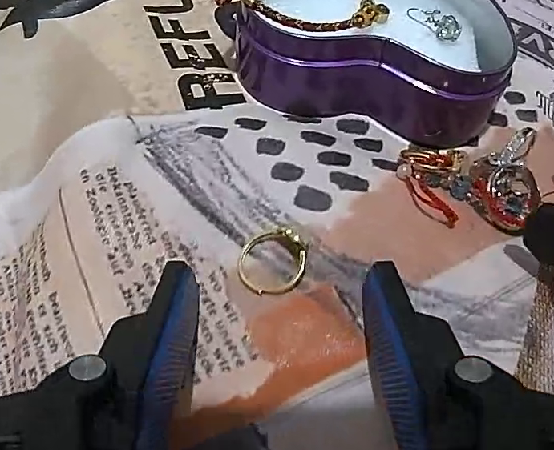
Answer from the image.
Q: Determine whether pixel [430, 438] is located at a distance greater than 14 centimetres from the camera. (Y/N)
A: N.
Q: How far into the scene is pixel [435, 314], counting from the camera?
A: 12.4 centimetres.
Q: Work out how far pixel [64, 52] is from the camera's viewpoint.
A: 16.7 centimetres.
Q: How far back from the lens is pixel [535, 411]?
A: 7.0 centimetres.
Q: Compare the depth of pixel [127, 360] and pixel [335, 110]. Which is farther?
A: Pixel [335, 110].
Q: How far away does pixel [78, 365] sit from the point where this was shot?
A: 8.1 centimetres.
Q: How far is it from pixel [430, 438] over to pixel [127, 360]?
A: 5.4 centimetres.
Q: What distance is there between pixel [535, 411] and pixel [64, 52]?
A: 18.4 centimetres.
